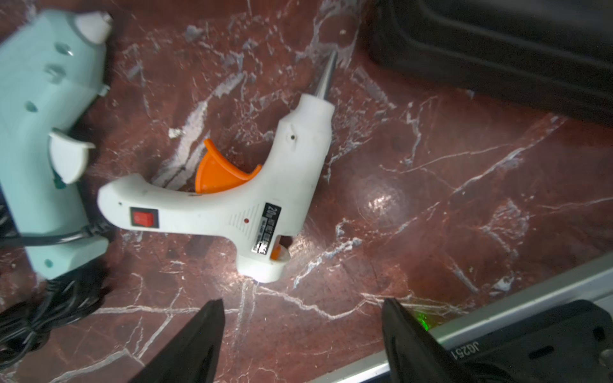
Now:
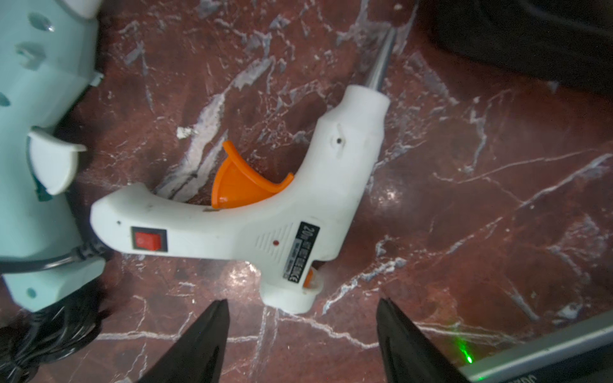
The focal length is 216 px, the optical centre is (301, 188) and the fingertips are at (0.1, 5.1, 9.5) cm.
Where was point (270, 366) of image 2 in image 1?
[250, 337]
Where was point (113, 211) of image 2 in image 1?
[115, 194]
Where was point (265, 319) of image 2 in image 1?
[245, 293]
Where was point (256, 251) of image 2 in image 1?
[230, 227]
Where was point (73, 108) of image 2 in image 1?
[84, 113]
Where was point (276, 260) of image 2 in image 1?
[247, 235]
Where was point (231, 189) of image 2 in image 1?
[211, 178]
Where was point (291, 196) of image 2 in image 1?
[258, 182]
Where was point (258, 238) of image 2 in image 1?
[232, 216]
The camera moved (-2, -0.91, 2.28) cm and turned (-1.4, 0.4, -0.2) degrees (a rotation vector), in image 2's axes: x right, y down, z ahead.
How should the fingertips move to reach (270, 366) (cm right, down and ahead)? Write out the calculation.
In image 1: (250, 337)
Lens distortion: small
Corrected for the turn = (250, 337) rotated by (1.4, -0.4, 0.2) degrees = (249, 329)
Parallax in y = 329 − 366 = -37 px
Pixels from centre = 329 − 188 = 141 px
Depth = (focal length × move down − pixels from centre × move ahead) / parallax = (216 × (-0.91) − 141 × 2.28) / (-37) = (-196.56 − 321.48) / (-37) = -518.04 / (-37) = 14.0 cm
Right of the camera ≈ -2.0 cm
Down from the camera ≈ 10.8 cm
From the fingertips = (right, down, depth) − fingertips = (-2.0, 10.8, 14.0) − (0.1, 5.1, 9.5) = (-2.1, 5.7, 4.5) cm
If I closed now, would that point be between the fingertips? no
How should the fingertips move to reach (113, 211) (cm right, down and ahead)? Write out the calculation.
In image 1: (115, 194)
Lens distortion: small
Corrected for the turn = (115, 194) rotated by (1.4, -0.4, 0.2) degrees = (112, 188)
Parallax in y = 188 − 211 = -23 px
Pixels from centre = 188 − 188 = 0 px
Depth = (focal length × move down − pixels from centre × move ahead) / parallax = (216 × (-0.91) − 0 × 2.28) / (-23) = (-196.56 − 0) / (-23) = -196.56 / (-23) = 8.5 cm
Right of the camera = (x − centre x) × depth / focal length = (113 − 301) × 8.5 / 216 = -7.4 cm
Down from the camera = (y − centre y) × depth / focal length = (211 − 188) × 8.5 / 216 = 0.9 cm
From the fingertips = (right, down, depth) − fingertips = (-7.4, 0.9, 8.5) − (0.1, 5.1, 9.5) = (-7.5, -4.2, -1.0) cm
If I closed now, would that point be between the fingertips? no
